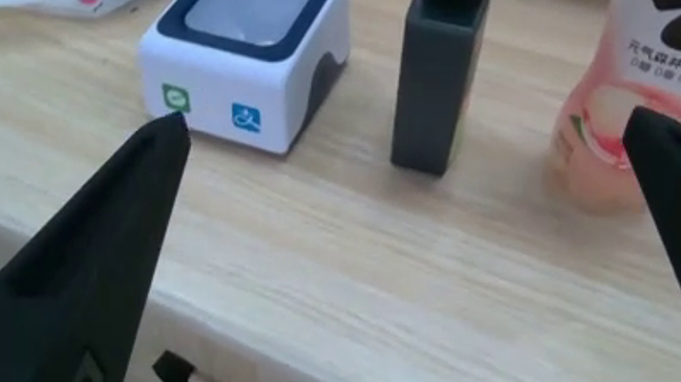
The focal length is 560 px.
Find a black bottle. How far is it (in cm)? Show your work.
Pixel: (446, 16)
Opposite edges: (406, 28), (480, 43)
Size in pixels = √((480 - 406)² + (43 - 28)²) = 76 px
Physical size ≈ 3.6 cm
Distance = focal length × physical size / size in pixels = 560 × 3.6 / 76 = 26.5 cm
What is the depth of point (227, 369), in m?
0.313
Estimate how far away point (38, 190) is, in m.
0.321
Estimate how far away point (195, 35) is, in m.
0.324
